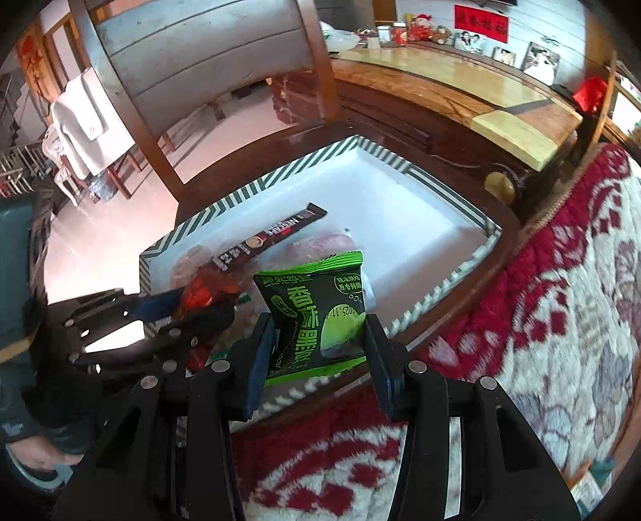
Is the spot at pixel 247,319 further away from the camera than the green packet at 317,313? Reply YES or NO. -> YES
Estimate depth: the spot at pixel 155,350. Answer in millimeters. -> The camera is 95 millimeters from the spot at pixel 155,350.
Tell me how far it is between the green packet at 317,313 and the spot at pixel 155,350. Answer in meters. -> I'd say 0.082 meters.
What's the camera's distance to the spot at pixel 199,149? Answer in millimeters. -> It's 1398 millimeters away.
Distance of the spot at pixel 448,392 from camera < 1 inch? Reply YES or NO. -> NO
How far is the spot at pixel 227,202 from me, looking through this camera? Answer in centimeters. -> That's 27.3 centimeters.
